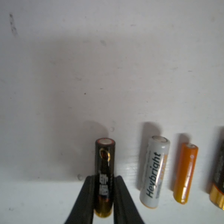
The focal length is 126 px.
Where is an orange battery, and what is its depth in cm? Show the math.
Position in the image: (185, 172)
Endpoints: (178, 202), (190, 143)
Size in pixels = √((190 - 178)² + (202 - 143)²) = 60 px
Physical size ≈ 4.5 cm
Distance = focal length × physical size / size in pixels = 126 × 4.5 / 60 = 9.4 cm
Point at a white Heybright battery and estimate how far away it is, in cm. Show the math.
Position in the image: (154, 172)
Endpoints: (148, 207), (160, 136)
Size in pixels = √((160 - 148)² + (207 - 136)²) = 72 px
Physical size ≈ 5.0 cm
Distance = focal length × physical size / size in pixels = 126 × 5.0 / 72 = 8.8 cm
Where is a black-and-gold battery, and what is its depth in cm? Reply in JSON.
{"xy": [104, 155], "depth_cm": 8.1}
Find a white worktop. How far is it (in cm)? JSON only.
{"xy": [5, 97], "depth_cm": 8.7}
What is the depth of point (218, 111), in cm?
9.2
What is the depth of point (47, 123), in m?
0.091
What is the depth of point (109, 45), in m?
0.082
